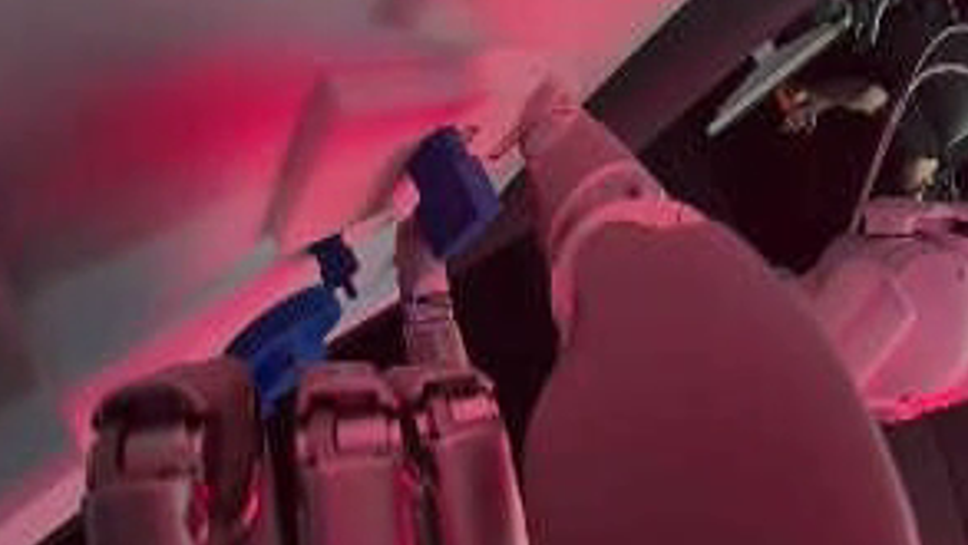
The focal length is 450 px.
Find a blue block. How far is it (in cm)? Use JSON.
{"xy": [460, 203], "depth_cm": 11.7}
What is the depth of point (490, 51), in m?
0.106
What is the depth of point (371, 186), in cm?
12.0
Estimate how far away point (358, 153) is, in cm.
10.0
